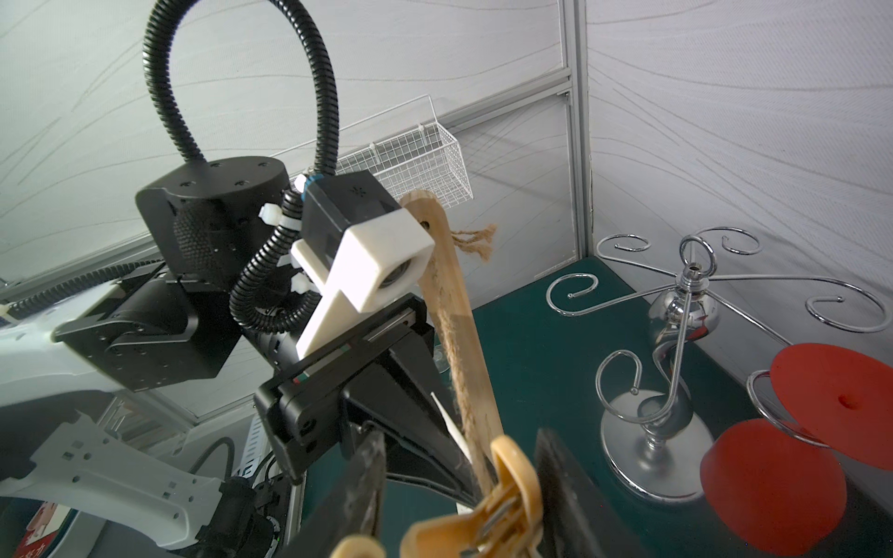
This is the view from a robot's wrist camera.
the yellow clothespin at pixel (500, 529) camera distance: 72 millimeters
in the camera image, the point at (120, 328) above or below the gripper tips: above
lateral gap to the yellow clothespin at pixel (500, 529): right by 10 millimeters
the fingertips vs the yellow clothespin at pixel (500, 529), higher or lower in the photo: higher
